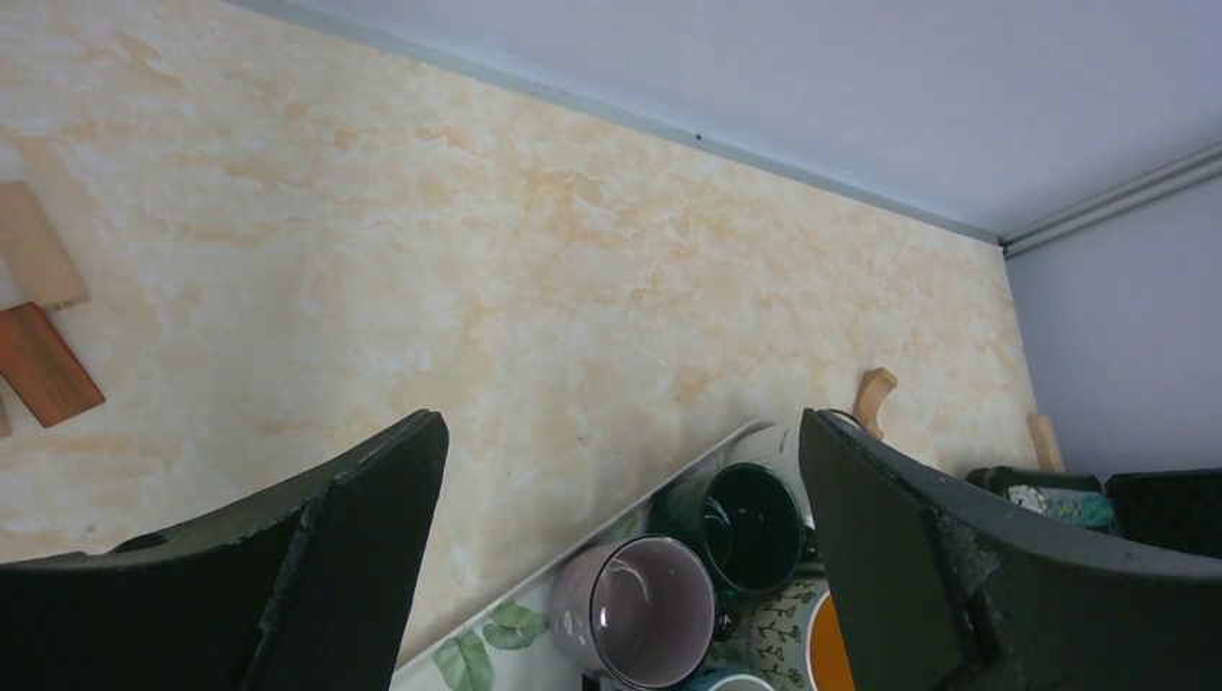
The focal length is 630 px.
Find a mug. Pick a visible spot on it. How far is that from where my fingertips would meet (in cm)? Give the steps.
Where the fingertips would meet: pixel (621, 426), depth ~ 14.9 cm
Mug: pixel (634, 601), depth ~ 45.6 cm
Forward = object depth - fingertip depth = 45.6 - 14.9 = 30.7 cm
Right of the fingertips ~ 1.0 cm
Down from the fingertips ~ 16.9 cm
Distance = sqrt(forward**2 + right**2 + down**2) = sqrt(30.7**2 + 1.0**2 + 16.9**2) = 35.1 cm
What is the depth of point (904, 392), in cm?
68.6
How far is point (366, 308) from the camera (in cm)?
44.0
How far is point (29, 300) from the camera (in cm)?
34.2
